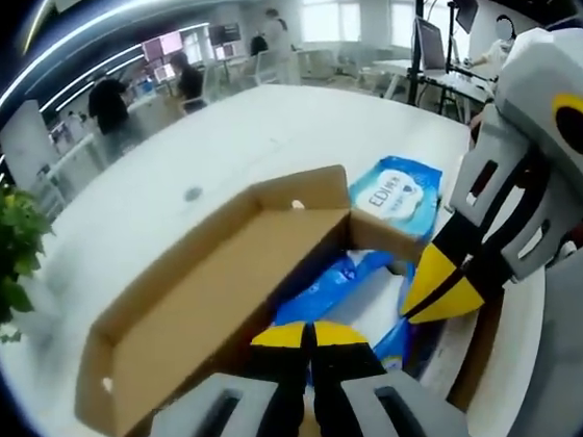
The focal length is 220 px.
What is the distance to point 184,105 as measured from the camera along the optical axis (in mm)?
1947

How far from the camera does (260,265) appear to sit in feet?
0.580

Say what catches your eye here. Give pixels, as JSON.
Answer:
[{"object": "box", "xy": [193, 309]}]

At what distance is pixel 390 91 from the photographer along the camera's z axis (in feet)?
5.936

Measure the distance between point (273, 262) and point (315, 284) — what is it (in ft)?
0.121

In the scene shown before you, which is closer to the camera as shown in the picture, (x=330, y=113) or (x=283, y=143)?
(x=283, y=143)

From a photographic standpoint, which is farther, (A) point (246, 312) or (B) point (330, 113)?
(B) point (330, 113)

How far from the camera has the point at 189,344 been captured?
127mm

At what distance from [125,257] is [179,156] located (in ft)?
1.023

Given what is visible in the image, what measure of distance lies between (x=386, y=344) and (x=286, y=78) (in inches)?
153.34

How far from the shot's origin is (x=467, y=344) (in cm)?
10.2

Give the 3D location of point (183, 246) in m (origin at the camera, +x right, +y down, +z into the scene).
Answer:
(-0.129, 0.032, 0.239)

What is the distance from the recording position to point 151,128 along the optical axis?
7.066ft

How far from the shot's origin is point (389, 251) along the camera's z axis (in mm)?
168

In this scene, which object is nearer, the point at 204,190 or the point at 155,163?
the point at 204,190

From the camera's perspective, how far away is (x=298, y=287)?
0.156 meters

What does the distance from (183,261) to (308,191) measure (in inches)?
6.61

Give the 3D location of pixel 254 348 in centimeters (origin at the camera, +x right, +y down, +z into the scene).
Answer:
(-1.6, 5.1, 7.6)
